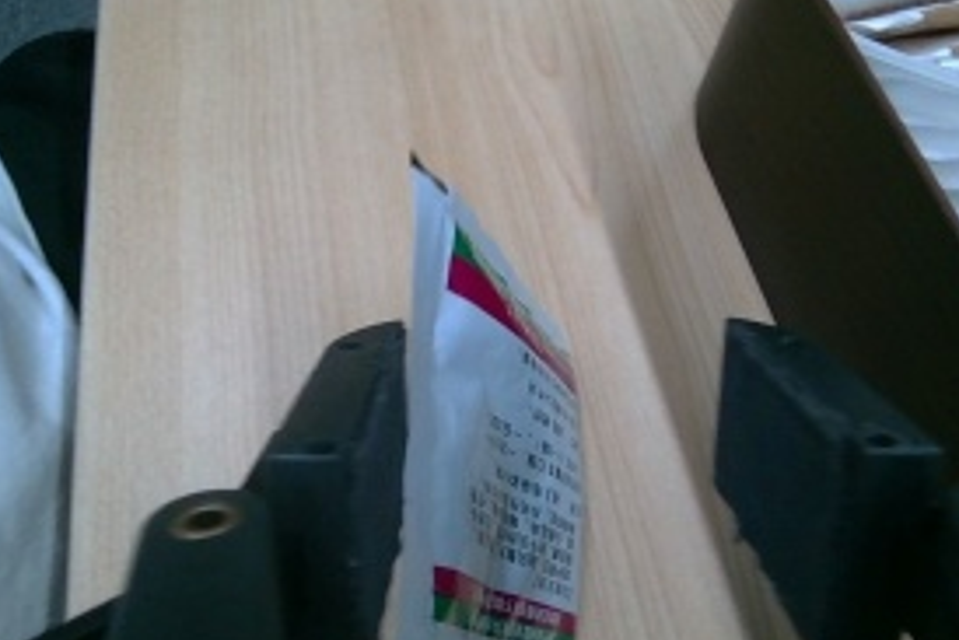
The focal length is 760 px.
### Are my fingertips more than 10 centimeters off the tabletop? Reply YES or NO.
NO

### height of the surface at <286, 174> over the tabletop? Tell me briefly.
Measured up from the tabletop, the surface at <286, 174> is at 0.0 centimeters.

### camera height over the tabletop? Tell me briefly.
The lens's height over the tabletop is 16.1 centimeters.

